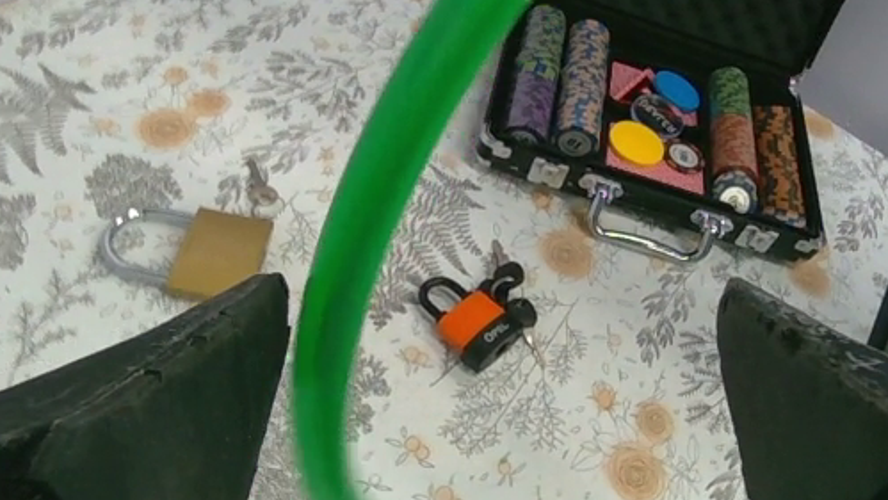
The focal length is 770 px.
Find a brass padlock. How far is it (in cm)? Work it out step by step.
Location: (223, 250)
Endpoints: (102, 236), (259, 265)
Apparent span = √((259 - 102)² + (265 - 236)²) = 160 px
Real span ≈ 10.1 cm
Distance = focal length × real span / apparent span = 770 × 10.1 / 160 = 48.6 cm
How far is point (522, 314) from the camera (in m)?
0.537
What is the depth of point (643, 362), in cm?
55.0
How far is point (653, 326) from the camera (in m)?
0.573
